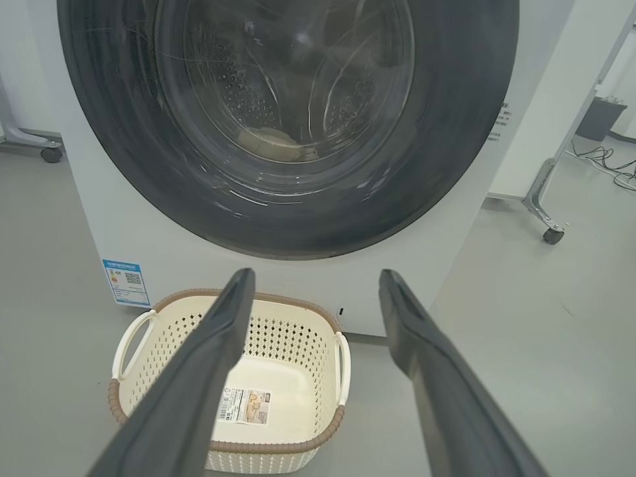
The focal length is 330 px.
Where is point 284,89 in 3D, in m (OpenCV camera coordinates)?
(-0.045, -0.198, 0.424)

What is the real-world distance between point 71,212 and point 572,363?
4.197 feet

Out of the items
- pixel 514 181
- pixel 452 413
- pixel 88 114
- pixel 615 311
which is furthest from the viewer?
pixel 514 181

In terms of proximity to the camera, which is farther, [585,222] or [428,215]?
[585,222]

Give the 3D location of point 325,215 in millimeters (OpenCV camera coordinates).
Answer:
(9, -31, 438)

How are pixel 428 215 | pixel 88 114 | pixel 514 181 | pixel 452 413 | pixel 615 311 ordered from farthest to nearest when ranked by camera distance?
pixel 514 181 > pixel 615 311 > pixel 428 215 > pixel 88 114 > pixel 452 413

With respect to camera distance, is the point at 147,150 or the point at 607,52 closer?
the point at 147,150

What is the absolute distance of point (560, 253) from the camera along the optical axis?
1033mm

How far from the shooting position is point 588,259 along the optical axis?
102.4cm

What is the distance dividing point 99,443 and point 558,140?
1.40 metres

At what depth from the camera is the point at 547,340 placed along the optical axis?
28.53 inches

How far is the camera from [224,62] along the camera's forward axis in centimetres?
40.0

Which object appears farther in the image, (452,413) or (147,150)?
(147,150)

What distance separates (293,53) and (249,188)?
183mm

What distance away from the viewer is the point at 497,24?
0.30 m

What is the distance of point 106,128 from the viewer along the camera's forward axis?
0.37 meters

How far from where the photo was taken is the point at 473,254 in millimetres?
963

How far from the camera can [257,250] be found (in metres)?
0.46

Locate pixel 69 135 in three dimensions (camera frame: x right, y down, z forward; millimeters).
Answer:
(-329, -136, 413)

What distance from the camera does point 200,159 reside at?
429mm

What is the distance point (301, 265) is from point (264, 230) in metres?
0.12

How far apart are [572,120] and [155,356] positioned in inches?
51.46

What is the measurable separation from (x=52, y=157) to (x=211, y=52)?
1.05m
